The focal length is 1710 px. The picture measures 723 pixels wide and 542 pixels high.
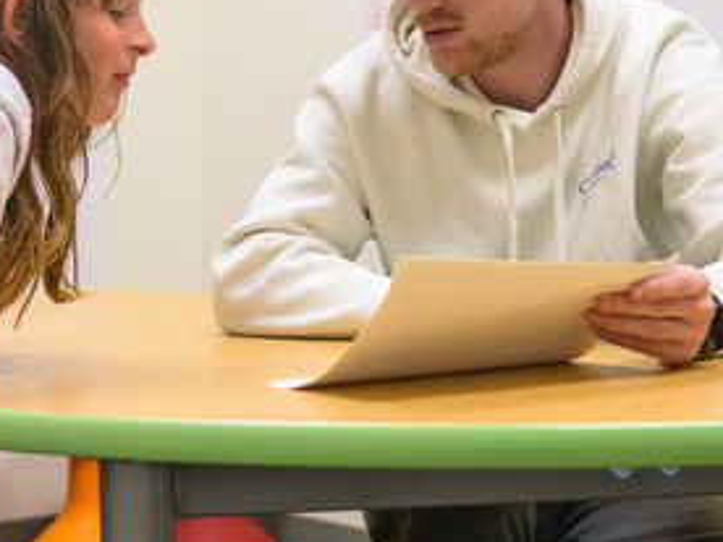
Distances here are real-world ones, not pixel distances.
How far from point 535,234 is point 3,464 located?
217cm

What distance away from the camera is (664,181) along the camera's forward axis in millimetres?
1778

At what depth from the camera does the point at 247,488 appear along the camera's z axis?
1020 millimetres

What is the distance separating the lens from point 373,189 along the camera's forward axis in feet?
6.15

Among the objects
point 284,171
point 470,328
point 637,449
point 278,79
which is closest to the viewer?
point 637,449

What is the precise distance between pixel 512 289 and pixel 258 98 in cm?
282

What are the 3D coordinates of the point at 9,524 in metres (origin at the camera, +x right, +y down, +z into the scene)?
(-0.77, 0.56, 3.77)

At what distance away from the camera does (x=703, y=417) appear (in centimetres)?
102

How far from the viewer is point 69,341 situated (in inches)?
61.2

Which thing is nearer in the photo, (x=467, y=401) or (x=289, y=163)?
(x=467, y=401)

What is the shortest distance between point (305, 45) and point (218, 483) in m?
2.85

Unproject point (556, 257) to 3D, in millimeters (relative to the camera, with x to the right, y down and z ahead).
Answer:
(208, -14, 1826)

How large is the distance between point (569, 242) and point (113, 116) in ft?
1.80

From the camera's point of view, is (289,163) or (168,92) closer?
(289,163)

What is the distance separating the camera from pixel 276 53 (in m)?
3.88

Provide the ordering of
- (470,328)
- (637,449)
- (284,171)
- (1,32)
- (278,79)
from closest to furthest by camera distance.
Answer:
(637,449), (470,328), (1,32), (284,171), (278,79)

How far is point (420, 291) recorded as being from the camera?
1.10 m

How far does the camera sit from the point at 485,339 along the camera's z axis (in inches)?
48.0

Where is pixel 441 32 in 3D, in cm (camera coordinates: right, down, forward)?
(8, -25, 180)

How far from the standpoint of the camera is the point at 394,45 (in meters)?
1.89

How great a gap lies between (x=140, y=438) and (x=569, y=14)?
1050 millimetres

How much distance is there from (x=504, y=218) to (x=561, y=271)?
0.70 meters

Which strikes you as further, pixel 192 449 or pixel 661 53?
pixel 661 53
